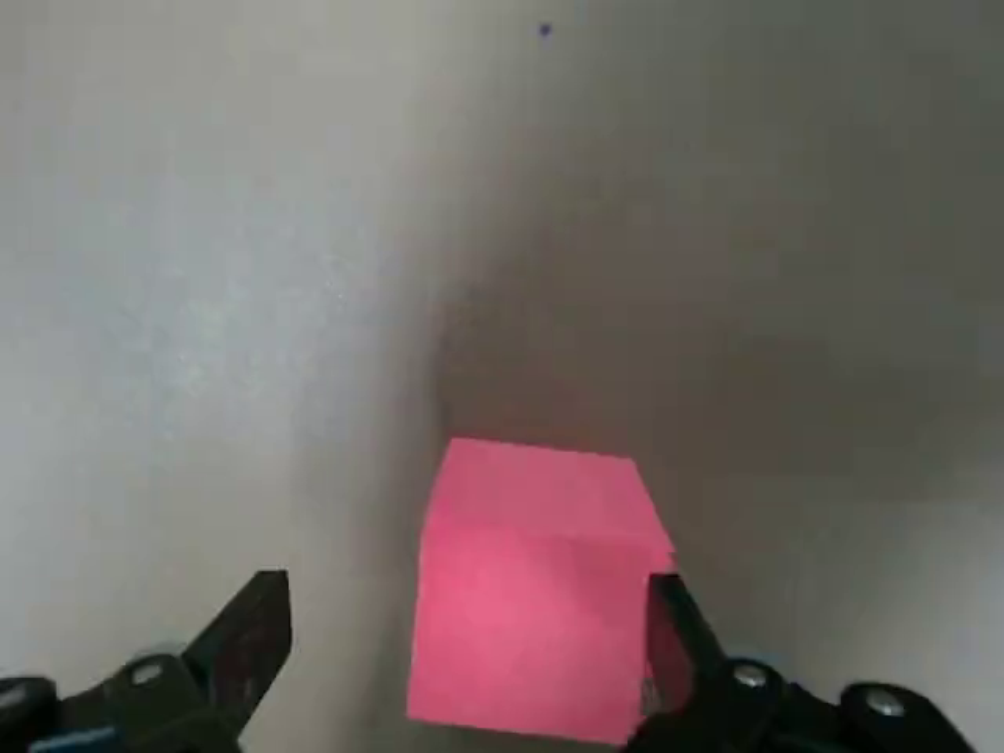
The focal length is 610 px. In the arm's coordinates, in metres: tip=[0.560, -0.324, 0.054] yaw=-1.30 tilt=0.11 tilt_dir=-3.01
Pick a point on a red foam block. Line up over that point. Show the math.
Red foam block: at (537, 585)
Where the gripper would land: (472, 582)
Error right in the picture ~ 0.017 m
Error up in the picture ~ 0.004 m
Picture right, in the arm's axes = (cos(yaw), sin(yaw)) = (cos(-1.30), sin(-1.30)) = (0.267, -0.964)
Picture up, in the arm's axes = (-sin(yaw), cos(yaw)) = (0.964, 0.267)
Move = error right * picture right + error up * picture up = 0.017 * (0.267, -0.964) + 0.004 * (0.964, 0.267) = (0.008, -0.015) m
Target = tip + move = (0.560, -0.324) + (0.008, -0.015) = (0.568, -0.339) m
Distance to move = sqrt(0.008**2 + (-0.015)**2) = 0.017 m
Lined up before the move (within 0.02 m)? 0.017 < 0.02, so yes
